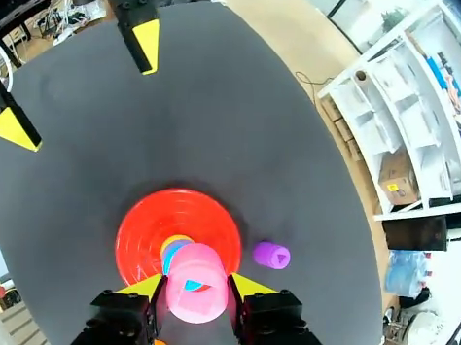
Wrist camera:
Quick check: the purple cylinder at pixel (269, 255) wider than 6 cm? Answer yes or no. No
